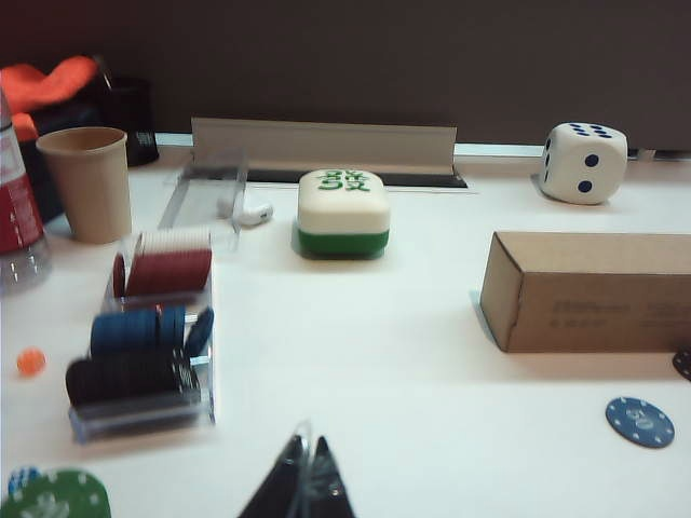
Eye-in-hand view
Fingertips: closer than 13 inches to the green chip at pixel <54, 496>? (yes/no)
yes
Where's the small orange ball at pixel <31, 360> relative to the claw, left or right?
Left!
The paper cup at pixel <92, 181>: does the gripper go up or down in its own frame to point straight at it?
Move the gripper down.
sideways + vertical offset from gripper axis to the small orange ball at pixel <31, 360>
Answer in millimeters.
You'd move 203 millimeters left and 134 millimeters down.
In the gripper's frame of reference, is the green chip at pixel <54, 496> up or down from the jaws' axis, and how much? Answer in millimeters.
Move the gripper 136 millimeters down.
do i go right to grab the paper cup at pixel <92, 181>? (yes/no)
no
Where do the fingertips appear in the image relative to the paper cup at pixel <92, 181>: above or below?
In the image, the fingertips are below the paper cup at pixel <92, 181>.
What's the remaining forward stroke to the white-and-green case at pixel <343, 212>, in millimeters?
341 millimeters.
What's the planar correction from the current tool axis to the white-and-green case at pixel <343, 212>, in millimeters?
Shift 4 millimeters left and 96 millimeters down.
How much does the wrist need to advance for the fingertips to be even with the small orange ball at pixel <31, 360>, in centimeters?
It's 18.2 centimeters.
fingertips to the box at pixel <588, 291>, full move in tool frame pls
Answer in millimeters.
Move 166 millimeters right, 102 millimeters down and 219 millimeters forward.
